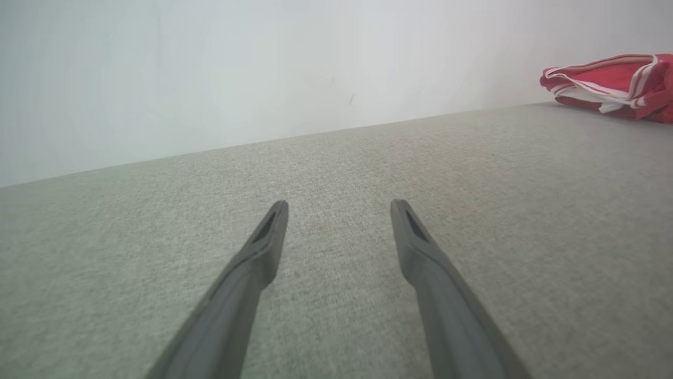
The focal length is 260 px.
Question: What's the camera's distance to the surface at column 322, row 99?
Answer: About 46.4 centimetres from the camera.

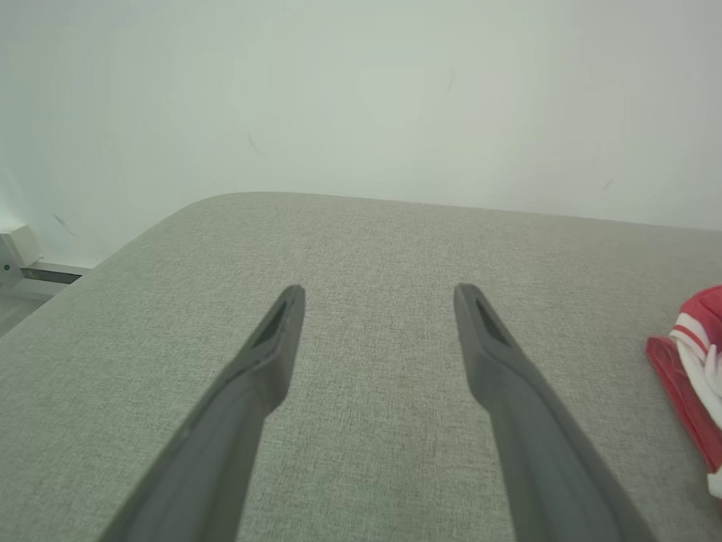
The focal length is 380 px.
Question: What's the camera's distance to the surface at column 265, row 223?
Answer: About 40.7 centimetres from the camera.

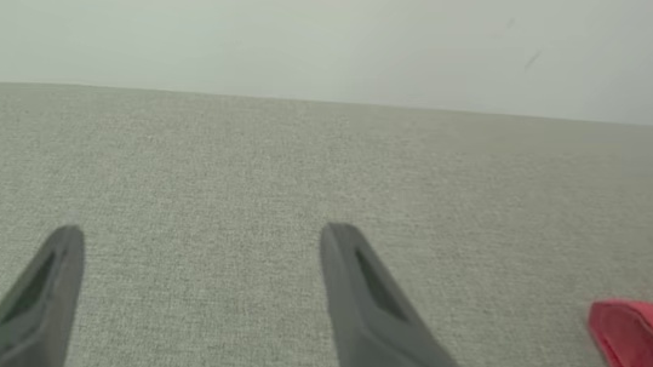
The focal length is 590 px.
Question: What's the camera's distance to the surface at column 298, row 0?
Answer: About 61.6 centimetres from the camera.

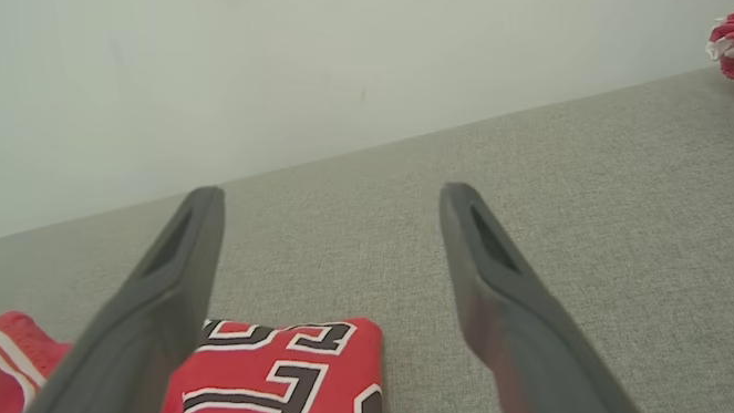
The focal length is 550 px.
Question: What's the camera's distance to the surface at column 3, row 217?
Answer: About 76.1 centimetres from the camera.

